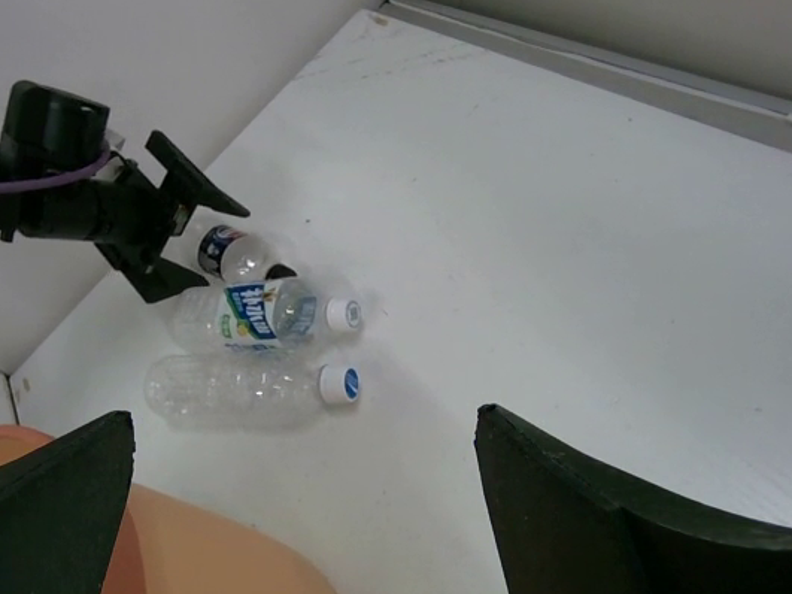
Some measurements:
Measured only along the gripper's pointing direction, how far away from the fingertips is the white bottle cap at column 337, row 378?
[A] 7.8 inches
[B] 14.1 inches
A
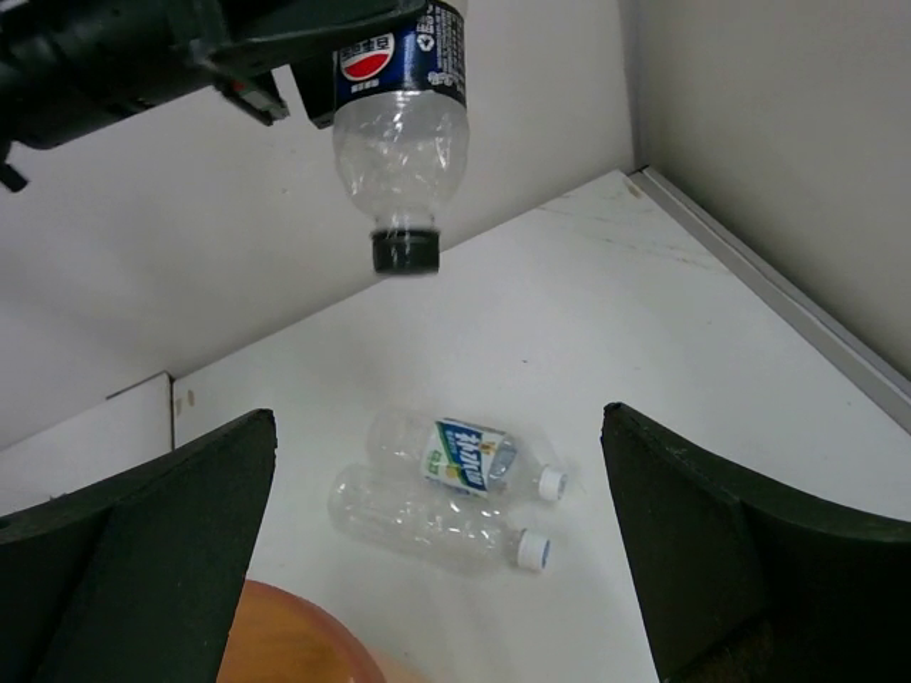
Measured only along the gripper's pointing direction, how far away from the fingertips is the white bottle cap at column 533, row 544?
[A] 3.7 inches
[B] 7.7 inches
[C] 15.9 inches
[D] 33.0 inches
A
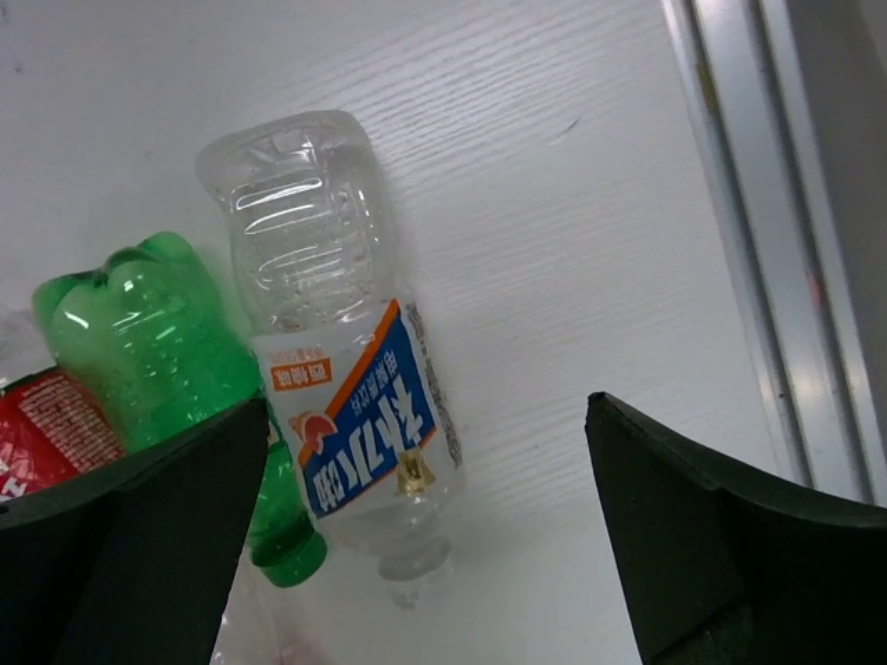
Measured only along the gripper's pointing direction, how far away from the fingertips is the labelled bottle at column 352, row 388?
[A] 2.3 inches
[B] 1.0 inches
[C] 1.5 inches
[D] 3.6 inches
B
